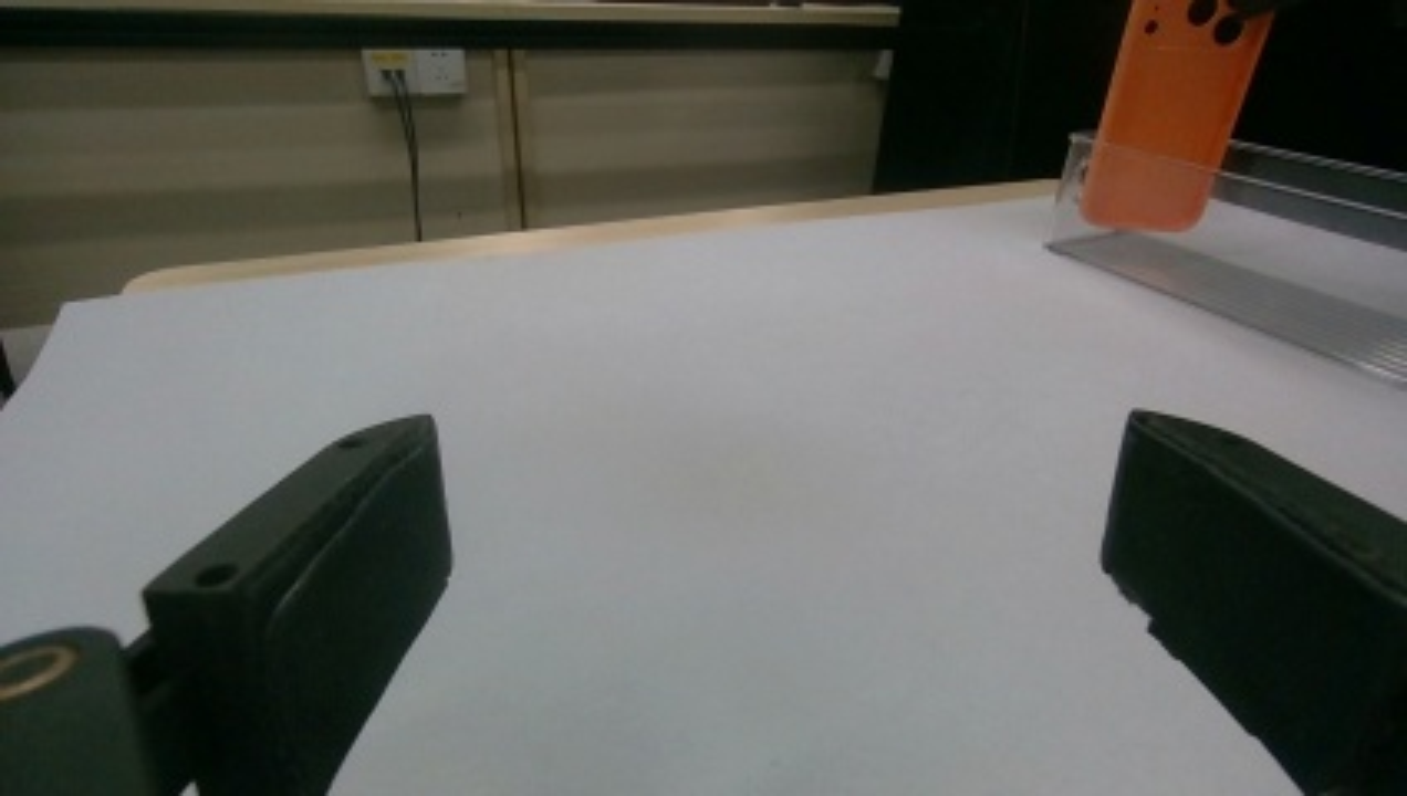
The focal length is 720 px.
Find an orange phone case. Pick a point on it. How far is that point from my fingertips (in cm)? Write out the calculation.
Where the fingertips would meet: pixel (766, 446), depth ≈ 11.4 cm
Orange phone case: pixel (1189, 51), depth ≈ 42.2 cm
Ahead = object depth - fingertip depth = 42.2 - 11.4 = 30.8 cm
Right of the fingertips ≈ 27.7 cm
Down from the fingertips ≈ -21.3 cm
Distance = sqrt(ahead^2 + right^2 + down^2) = sqrt(30.8^2 + 27.7^2 + (-21.3)^2) = 46.6 cm
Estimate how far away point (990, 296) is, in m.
0.408
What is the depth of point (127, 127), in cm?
115.3
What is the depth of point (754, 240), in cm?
46.6
